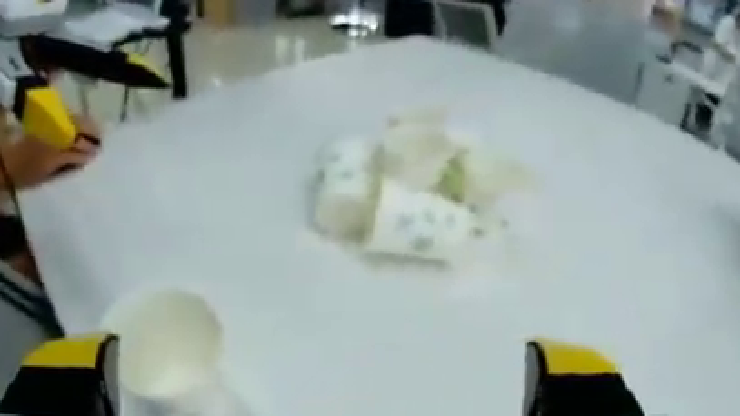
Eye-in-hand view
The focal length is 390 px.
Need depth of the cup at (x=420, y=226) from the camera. roughly 31.1 cm
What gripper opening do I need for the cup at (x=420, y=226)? roughly 5.6 cm
